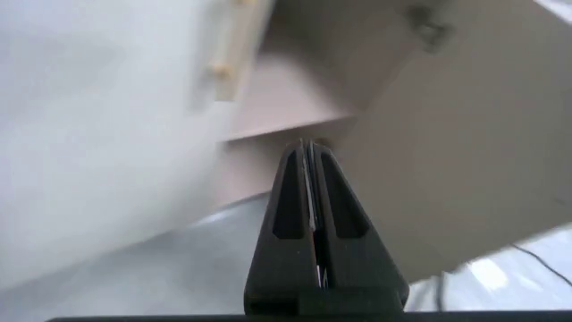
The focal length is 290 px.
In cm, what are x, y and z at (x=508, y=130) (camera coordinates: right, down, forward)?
(38.6, -6.0, 49.8)

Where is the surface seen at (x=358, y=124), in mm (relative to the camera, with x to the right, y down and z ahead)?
(184, -100, 732)

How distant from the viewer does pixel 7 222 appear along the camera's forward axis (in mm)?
370

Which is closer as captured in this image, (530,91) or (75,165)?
(75,165)

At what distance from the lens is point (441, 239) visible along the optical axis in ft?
2.181

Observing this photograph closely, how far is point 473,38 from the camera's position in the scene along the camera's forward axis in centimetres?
49.4

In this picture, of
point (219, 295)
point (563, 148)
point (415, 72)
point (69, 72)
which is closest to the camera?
point (69, 72)

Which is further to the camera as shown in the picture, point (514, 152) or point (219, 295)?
point (219, 295)

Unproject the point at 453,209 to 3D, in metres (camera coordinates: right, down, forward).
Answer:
(0.359, 0.097, 0.619)

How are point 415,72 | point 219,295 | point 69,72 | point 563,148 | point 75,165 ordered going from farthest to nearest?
1. point 219,295
2. point 415,72
3. point 563,148
4. point 75,165
5. point 69,72

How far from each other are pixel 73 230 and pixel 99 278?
10.75 inches

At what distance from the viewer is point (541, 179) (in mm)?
486

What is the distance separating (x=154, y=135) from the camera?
37.5 centimetres

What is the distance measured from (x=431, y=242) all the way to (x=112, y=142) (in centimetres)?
68.3

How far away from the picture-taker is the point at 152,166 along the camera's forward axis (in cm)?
43.4

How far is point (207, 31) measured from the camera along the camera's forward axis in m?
0.287

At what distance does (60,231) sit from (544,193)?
797 mm

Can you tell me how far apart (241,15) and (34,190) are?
32.1 centimetres

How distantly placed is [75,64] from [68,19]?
0.138ft

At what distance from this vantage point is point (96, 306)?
0.645m

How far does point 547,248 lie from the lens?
3.792 feet

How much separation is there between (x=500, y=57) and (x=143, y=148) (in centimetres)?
57.1

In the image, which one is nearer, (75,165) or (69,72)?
(69,72)
